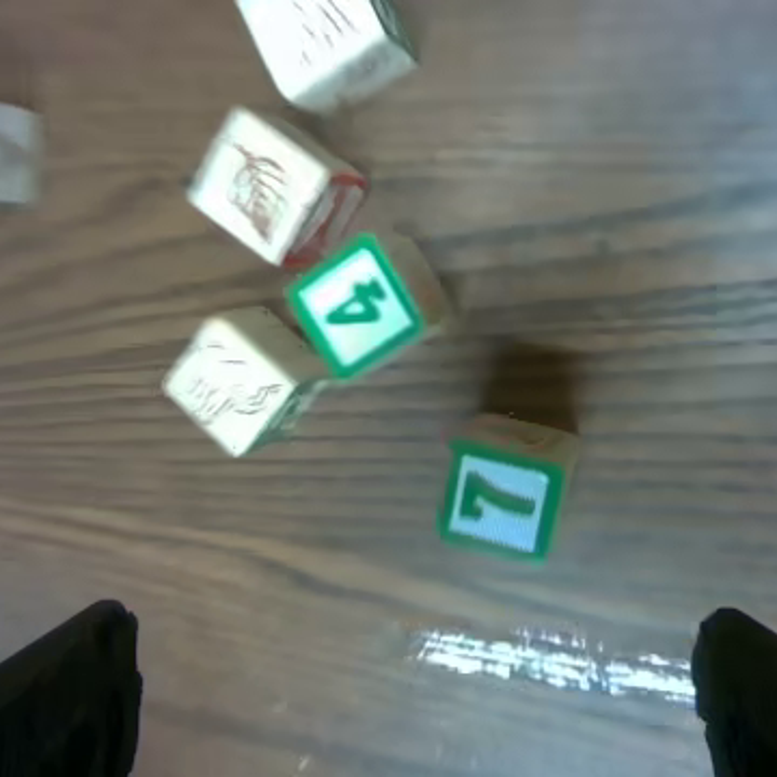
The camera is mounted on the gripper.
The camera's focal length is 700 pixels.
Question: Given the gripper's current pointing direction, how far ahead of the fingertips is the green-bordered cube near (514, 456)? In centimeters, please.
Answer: Something like 8.0 cm.

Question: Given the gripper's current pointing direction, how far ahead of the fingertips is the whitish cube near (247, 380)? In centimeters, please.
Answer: Something like 10.4 cm.

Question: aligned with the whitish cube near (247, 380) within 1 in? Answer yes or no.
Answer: No.

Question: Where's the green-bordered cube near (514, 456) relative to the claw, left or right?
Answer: right

